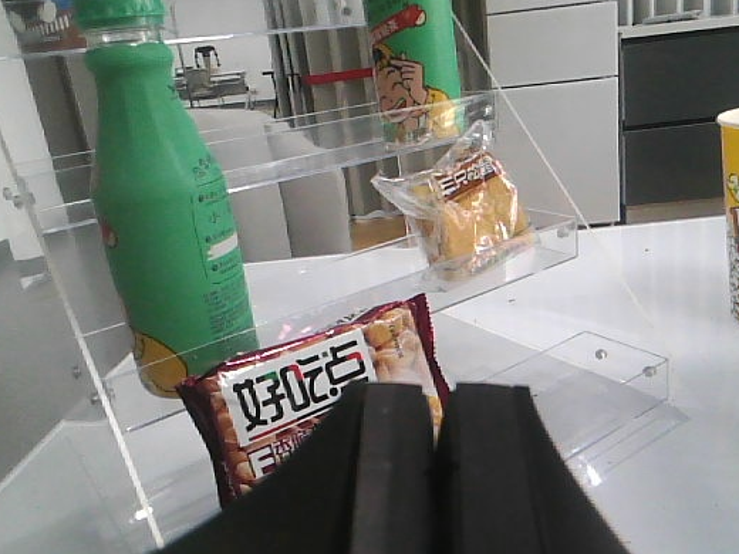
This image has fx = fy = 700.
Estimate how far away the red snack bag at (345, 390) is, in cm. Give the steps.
Real size ≈ 13.1 cm
Endpoints: (203, 440), (434, 359)
Size in the image = √((434 − 203)² + (440 − 359)²) = 245 px
Distance from the camera = focal length × real size ÷ size in the image = 700 × 13.1 ÷ 245 = 37.4 cm
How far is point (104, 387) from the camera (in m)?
0.345
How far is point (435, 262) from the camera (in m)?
0.489
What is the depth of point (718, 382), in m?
0.523
